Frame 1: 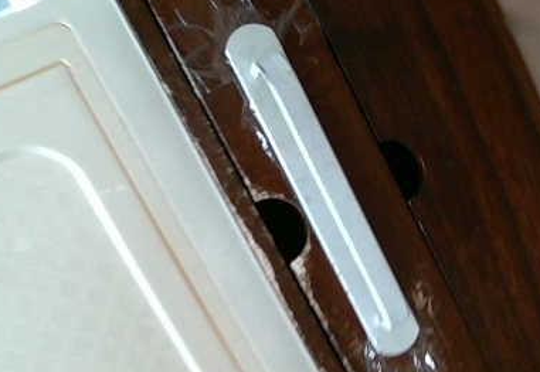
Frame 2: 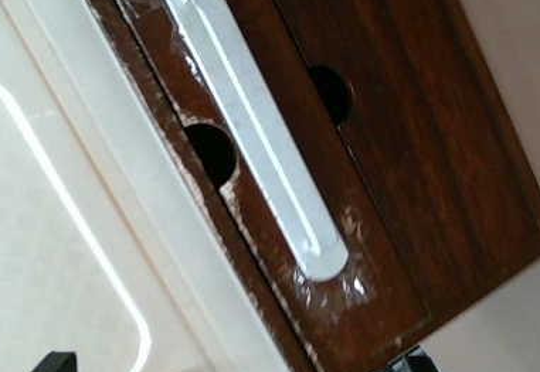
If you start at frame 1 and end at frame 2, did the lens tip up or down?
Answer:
down
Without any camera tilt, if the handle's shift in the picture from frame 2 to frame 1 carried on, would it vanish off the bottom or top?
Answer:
bottom
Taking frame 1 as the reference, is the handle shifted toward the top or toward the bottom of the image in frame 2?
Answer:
toward the top
